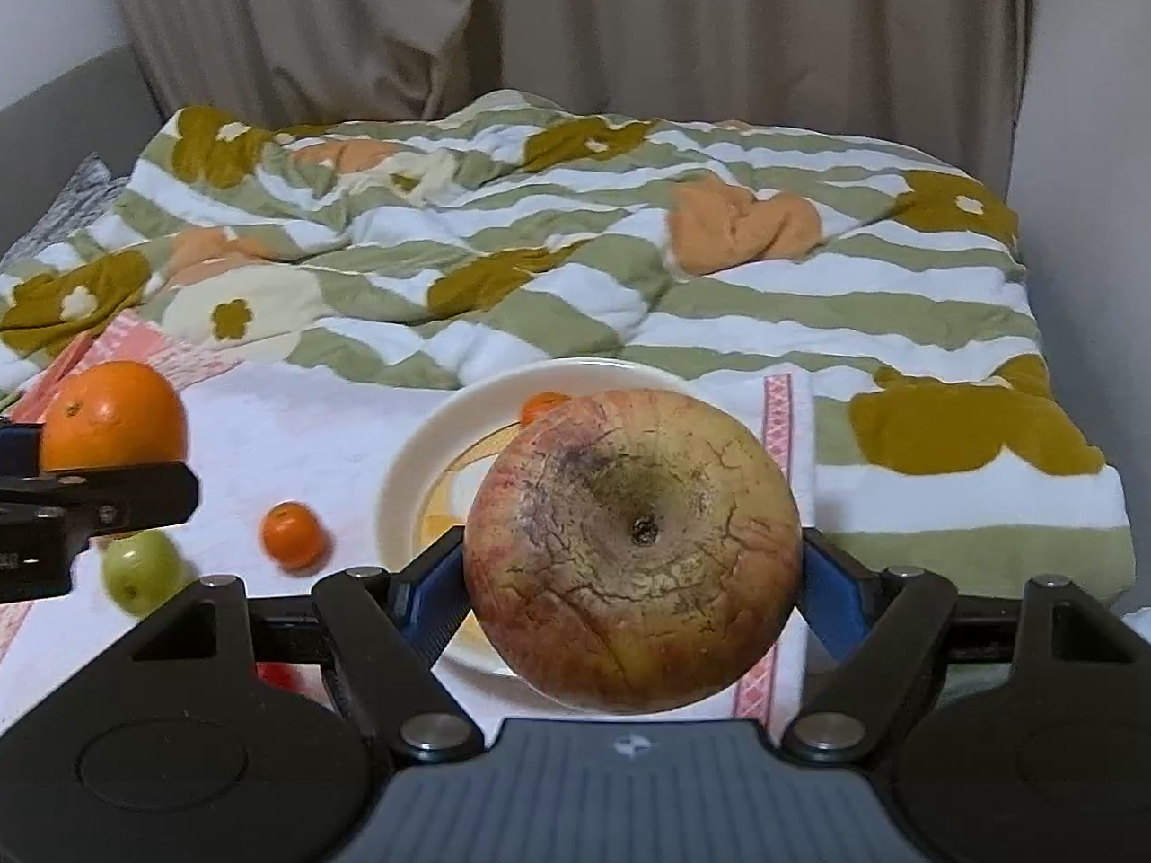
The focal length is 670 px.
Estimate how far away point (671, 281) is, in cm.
84.7
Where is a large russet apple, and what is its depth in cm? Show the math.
Location: (632, 532)
Edges: (464, 551), (801, 551)
Size in pixels = 801 − 464 = 337 px
Real size ≈ 6.0 cm
Distance = focal length × real size / size in pixels = 670 × 6.0 / 337 = 11.9 cm
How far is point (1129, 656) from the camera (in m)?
0.060
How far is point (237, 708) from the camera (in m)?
0.054
